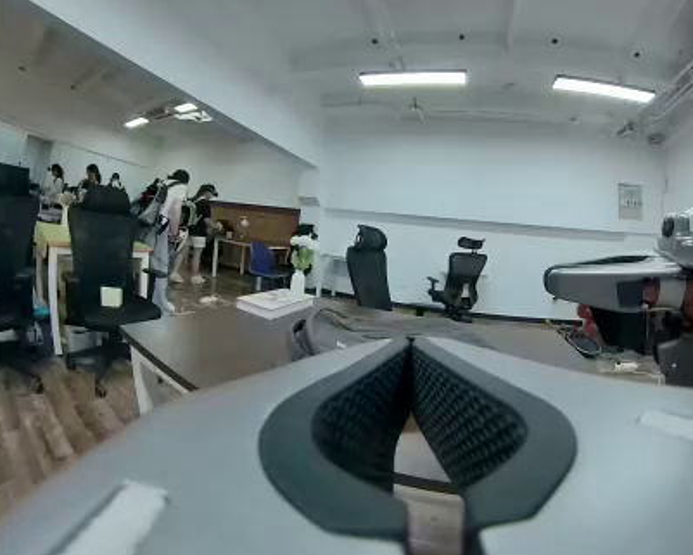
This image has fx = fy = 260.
Between the bag near x=341, y=325 and point x=310, y=87, the more distant from the lens is point x=310, y=87.
From the lens, point x=534, y=47 is about 1.66 metres away.
Between point x=415, y=287 and point x=458, y=185, the greater distance from the camera belongs to point x=415, y=287.
Measured from the camera, the farther of point x=507, y=59 and point x=491, y=403 is point x=507, y=59.
From where the picture was taken, point x=405, y=282 is about 3.87 metres away.
